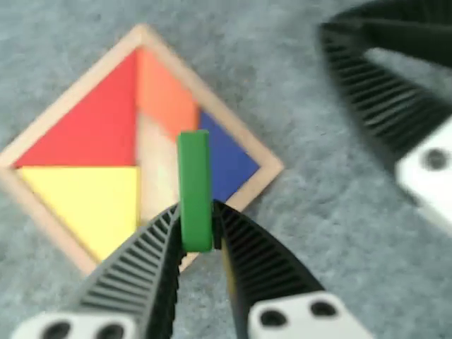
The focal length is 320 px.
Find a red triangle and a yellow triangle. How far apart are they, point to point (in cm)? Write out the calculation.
Red triangle: pixel (94, 135), depth ≈ 18.4 cm
Yellow triangle: pixel (94, 200), depth ≈ 18.1 cm
Gap across the image ≈ 3.7 cm
Depth gap = 18.4 - 18.1 = 0.3 cm
Distance = √(gap across the image² + depth gap²) = √(3.7² + 0.3²) = 3.7 cm
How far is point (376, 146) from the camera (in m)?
0.085
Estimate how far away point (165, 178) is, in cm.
18.6
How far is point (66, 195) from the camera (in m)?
0.181
